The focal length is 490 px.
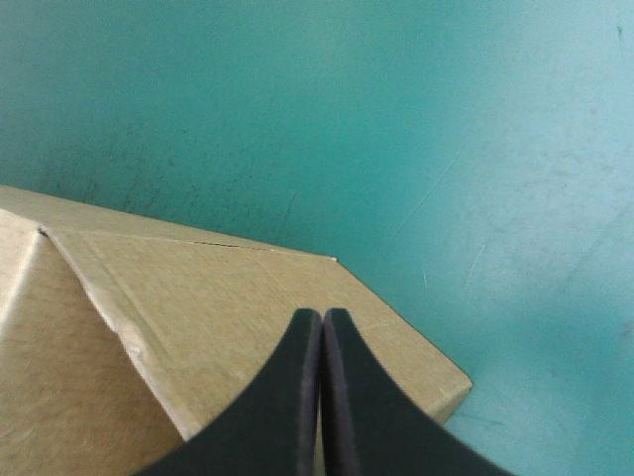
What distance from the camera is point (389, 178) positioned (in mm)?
286

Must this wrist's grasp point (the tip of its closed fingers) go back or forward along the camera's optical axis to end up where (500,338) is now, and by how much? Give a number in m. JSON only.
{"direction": "forward", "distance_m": 0.124}

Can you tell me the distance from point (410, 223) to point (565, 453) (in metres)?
0.131

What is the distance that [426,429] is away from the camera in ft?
0.234

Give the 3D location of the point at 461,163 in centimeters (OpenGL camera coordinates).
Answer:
(8.0, 2.8, -26.8)

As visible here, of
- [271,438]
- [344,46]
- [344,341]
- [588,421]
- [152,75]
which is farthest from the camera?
[152,75]

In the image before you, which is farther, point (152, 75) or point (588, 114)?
point (152, 75)

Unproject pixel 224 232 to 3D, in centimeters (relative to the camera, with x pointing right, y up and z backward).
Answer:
(-6.3, -1.2, -34.1)

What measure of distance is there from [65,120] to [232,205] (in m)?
0.212

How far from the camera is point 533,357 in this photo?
23.8 cm

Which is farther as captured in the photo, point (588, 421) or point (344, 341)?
point (588, 421)

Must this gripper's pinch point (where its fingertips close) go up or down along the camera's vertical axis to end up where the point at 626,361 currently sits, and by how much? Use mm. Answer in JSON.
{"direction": "down", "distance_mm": 33}

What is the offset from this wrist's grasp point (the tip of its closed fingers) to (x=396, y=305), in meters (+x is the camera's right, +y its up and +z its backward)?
(0.044, -0.019, -0.151)

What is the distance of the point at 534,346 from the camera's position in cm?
23.9

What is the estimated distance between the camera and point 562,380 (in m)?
0.231

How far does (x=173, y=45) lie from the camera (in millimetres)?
390

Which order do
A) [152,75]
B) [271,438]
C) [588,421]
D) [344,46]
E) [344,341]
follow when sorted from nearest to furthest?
[271,438]
[344,341]
[588,421]
[344,46]
[152,75]

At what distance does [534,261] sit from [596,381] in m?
0.059

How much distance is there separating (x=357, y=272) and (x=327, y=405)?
7.70 inches

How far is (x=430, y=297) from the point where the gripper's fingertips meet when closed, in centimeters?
15.6

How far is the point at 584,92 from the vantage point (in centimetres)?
24.4

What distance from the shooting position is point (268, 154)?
1.086 ft

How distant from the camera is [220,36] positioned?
36.7 centimetres

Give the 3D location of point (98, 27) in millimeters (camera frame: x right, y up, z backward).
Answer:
(-193, 167, -440)

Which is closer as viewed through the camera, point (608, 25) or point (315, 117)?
point (608, 25)

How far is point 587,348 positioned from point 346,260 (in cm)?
13.0

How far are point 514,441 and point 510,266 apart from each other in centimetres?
8.4
